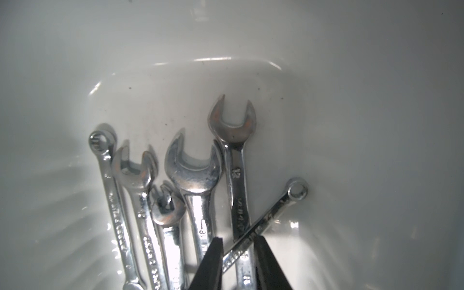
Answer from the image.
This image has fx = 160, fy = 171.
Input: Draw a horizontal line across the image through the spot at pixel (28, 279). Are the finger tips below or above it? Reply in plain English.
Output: The finger tips appear above the spot at pixel (28, 279) in the image.
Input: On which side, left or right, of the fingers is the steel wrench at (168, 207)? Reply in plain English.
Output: In the photo, the steel wrench at (168, 207) is found to the left of the gripper.
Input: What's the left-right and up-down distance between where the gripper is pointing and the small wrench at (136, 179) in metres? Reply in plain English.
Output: The alignment correction needed for the small wrench at (136, 179) in the gripper's frame is 0.06 m left and 0.02 m up.
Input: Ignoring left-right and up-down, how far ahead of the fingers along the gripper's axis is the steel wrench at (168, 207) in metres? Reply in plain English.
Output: The gripper's remaining advance to be level with the steel wrench at (168, 207) is 0.02 m.
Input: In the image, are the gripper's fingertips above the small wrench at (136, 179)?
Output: No.
